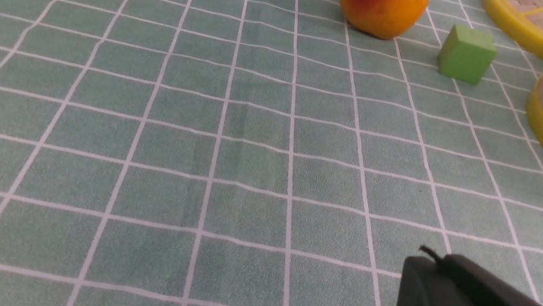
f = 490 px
Need depth of the surface at column 325, row 94 from the camera.
Options: 0.56 m | 0.38 m
Answer:
0.38 m
How far is the surface at column 501, row 8 from where the picture was taken?
Options: 2.09 m | 4.07 m | 0.55 m | 1.08 m
Answer:
0.55 m
Looking at this photo, what's the depth of the surface at column 433, row 19?
Options: 0.54 m | 0.39 m
Answer:
0.54 m
